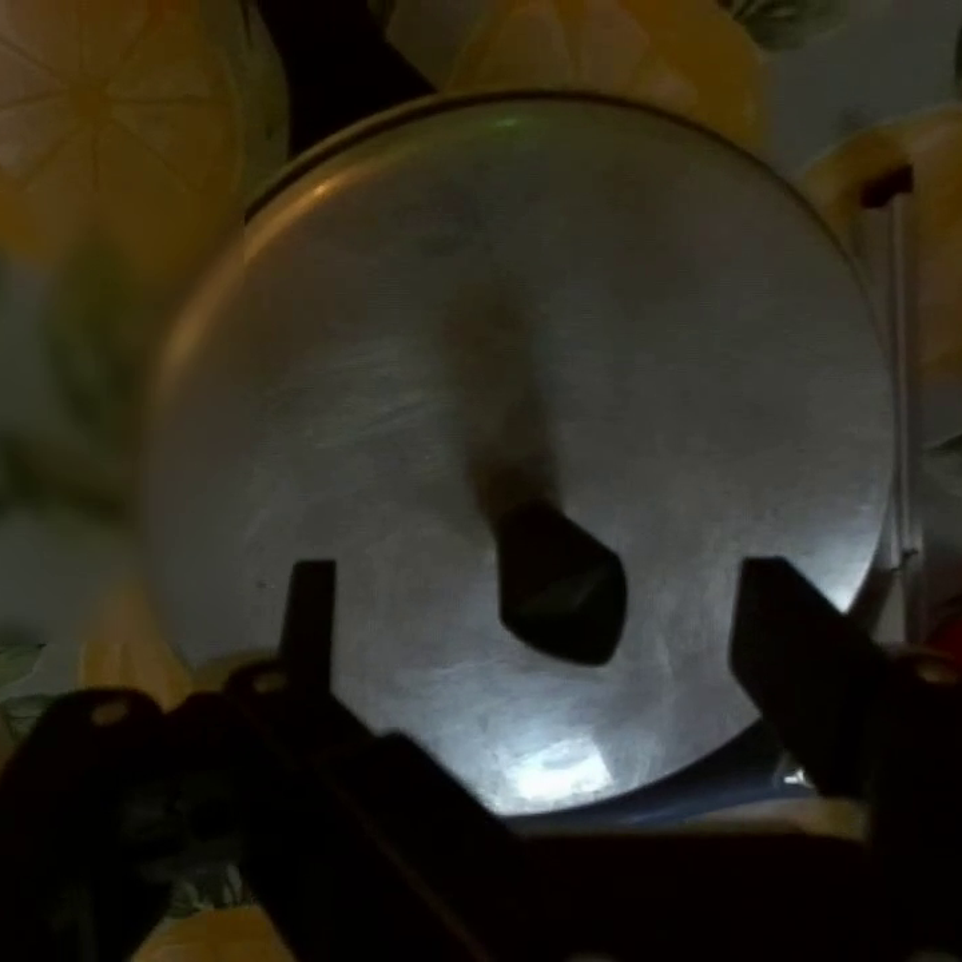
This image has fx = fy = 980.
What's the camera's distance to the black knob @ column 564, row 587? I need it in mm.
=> 163 millimetres or so.
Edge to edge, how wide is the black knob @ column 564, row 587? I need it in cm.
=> The black knob @ column 564, row 587: about 2.2 centimetres.
